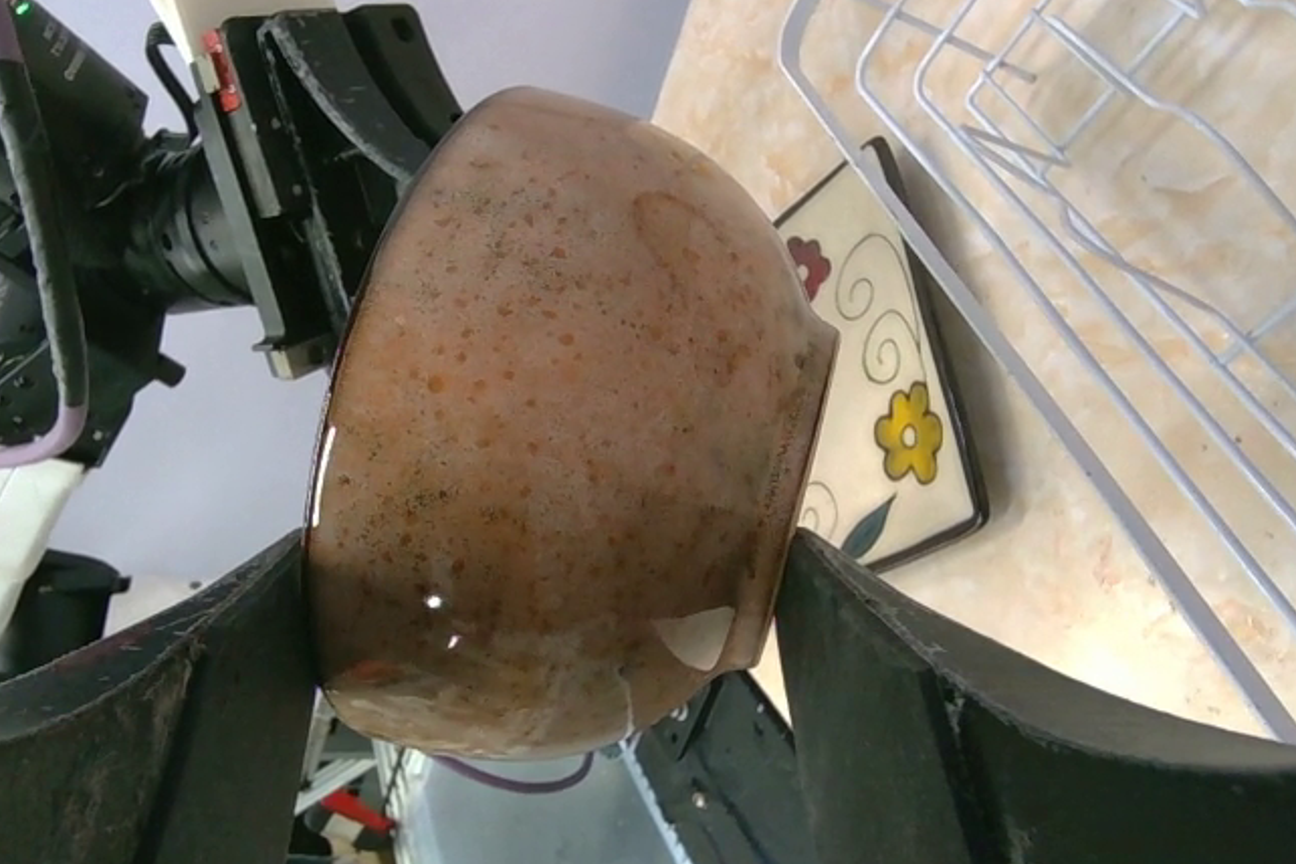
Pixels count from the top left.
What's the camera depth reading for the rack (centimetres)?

36.5 cm.

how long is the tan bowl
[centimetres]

10.4 cm.

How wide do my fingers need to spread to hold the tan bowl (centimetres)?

7.1 cm.

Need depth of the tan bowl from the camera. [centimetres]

11.9 cm.

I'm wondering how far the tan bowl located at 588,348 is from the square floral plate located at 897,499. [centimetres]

32.8 cm.

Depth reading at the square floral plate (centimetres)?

40.8 cm.

